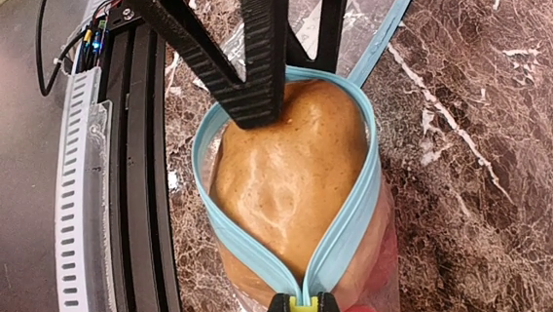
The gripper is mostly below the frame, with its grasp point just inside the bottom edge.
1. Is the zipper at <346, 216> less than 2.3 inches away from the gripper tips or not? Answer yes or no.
Yes.
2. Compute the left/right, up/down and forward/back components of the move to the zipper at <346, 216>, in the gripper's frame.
0.5 inches to the right, 1.1 inches up, 0.5 inches forward.
